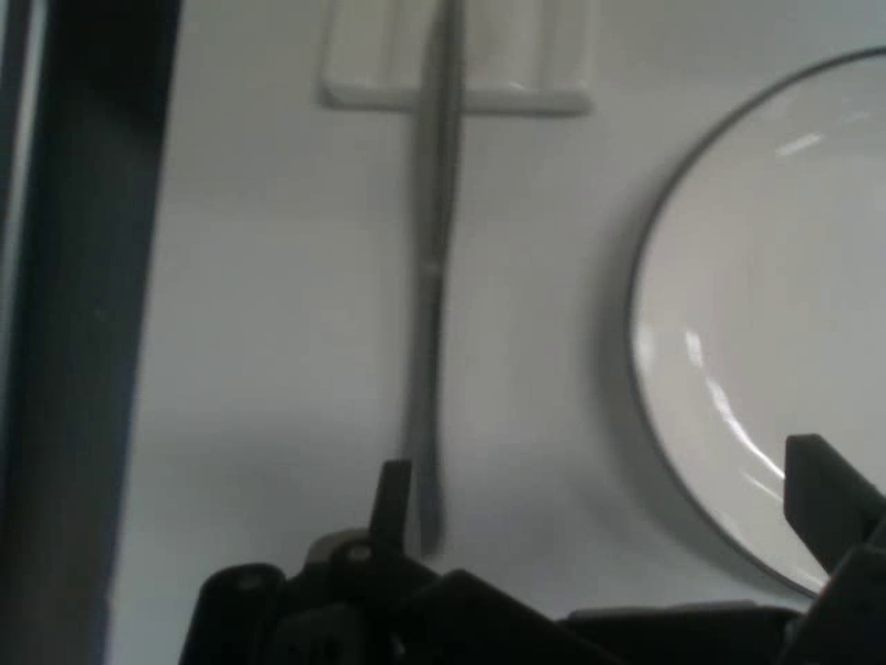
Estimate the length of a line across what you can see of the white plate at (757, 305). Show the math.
Real span ≈ 15.4 cm
Edges: (758, 99), (758, 560)
Span in pixels = 560 - 99 = 461 px
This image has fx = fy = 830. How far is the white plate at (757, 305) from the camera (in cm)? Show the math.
Distance = focal length × real span / span in pixels = 830 × 15.4 / 461 = 27.7 cm
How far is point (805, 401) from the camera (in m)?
0.299
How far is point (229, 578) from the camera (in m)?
0.123
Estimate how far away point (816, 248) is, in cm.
29.7
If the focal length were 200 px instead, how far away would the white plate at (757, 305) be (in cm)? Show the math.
Distance = focal length × real span / span in pixels = 200 × 15.4 / 461 = 6.7 cm
